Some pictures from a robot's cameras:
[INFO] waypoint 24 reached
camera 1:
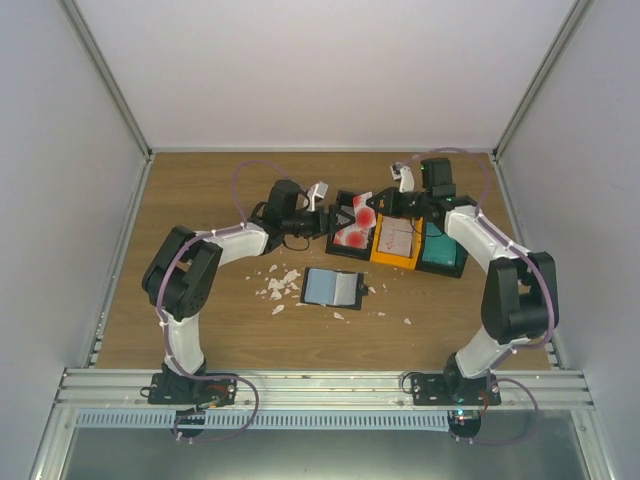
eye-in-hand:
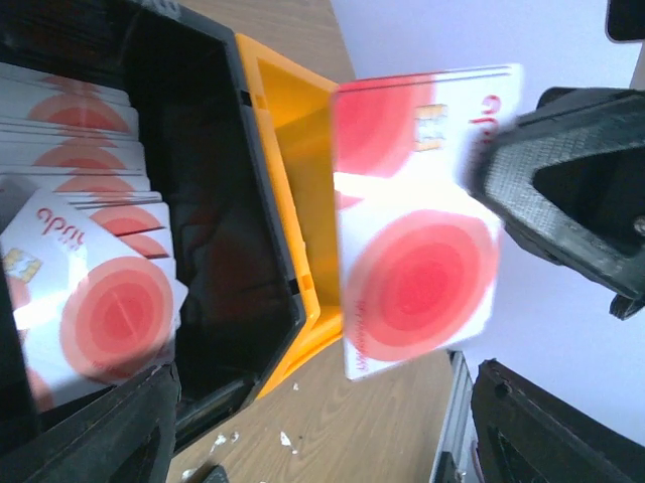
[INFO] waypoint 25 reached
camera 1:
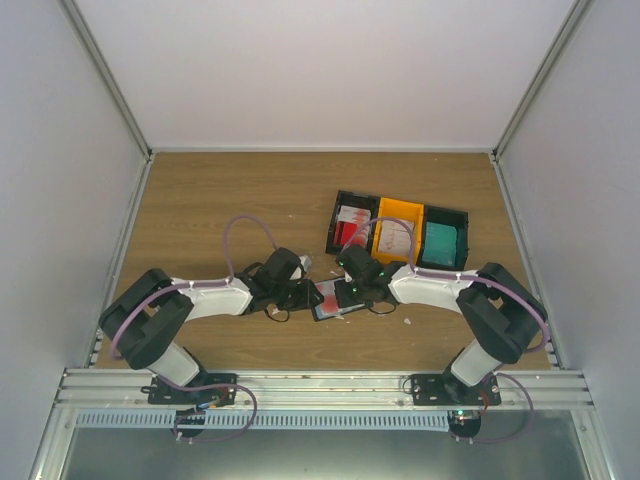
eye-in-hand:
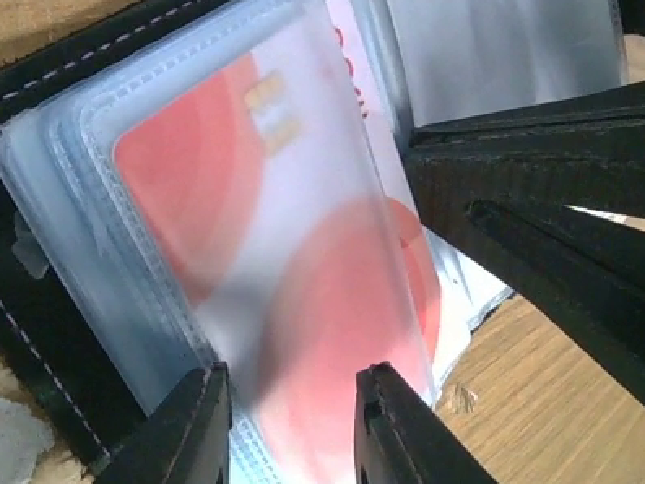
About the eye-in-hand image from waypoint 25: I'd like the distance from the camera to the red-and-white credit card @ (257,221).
9.8 cm

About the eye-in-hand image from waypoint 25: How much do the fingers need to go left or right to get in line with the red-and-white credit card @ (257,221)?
0.5 cm left

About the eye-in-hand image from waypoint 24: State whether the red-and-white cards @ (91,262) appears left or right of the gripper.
left

